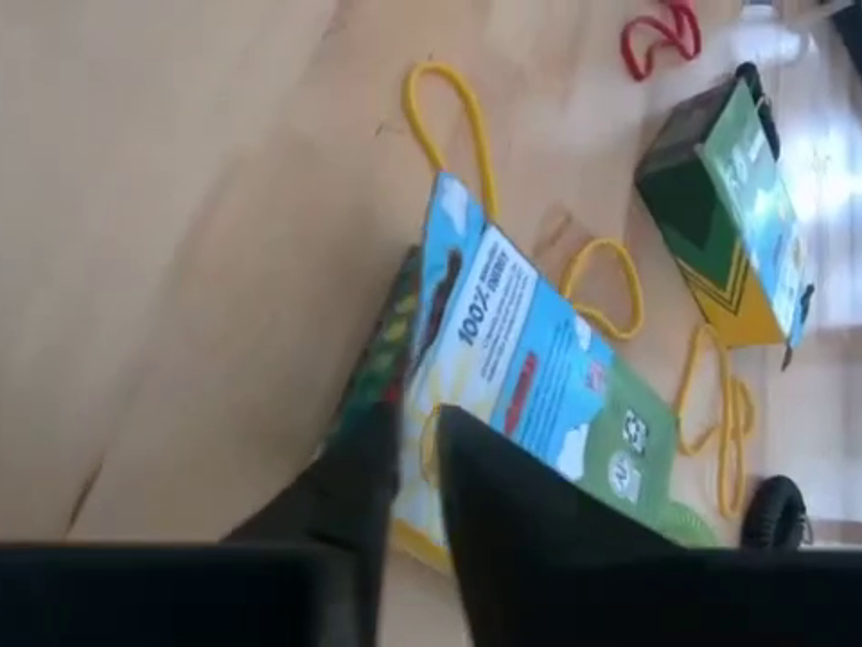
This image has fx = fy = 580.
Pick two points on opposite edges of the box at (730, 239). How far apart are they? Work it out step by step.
Real size ≈ 11.3 cm
Edges: (680, 103), (768, 341)
Size in the image = √((768 - 680)² + (341 - 103)²) = 254 px
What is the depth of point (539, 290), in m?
0.142
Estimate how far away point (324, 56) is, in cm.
14.9
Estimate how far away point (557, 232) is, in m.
0.200
